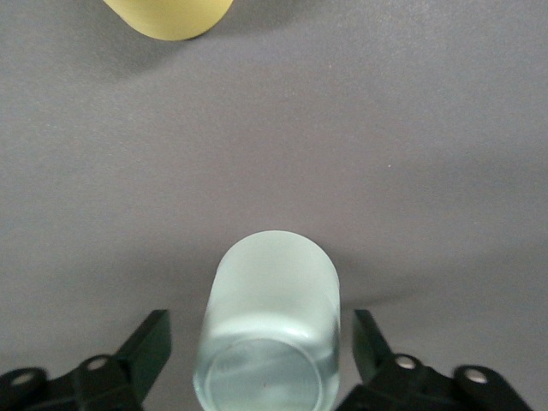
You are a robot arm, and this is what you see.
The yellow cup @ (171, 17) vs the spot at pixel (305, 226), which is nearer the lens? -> the yellow cup @ (171, 17)
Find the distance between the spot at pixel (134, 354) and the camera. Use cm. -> 12 centimeters
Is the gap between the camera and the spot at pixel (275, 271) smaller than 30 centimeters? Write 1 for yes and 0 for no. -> 1
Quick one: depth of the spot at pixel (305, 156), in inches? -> 7 inches
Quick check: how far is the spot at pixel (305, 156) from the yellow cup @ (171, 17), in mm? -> 96 millimeters
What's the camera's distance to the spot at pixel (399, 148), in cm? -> 19 centimeters
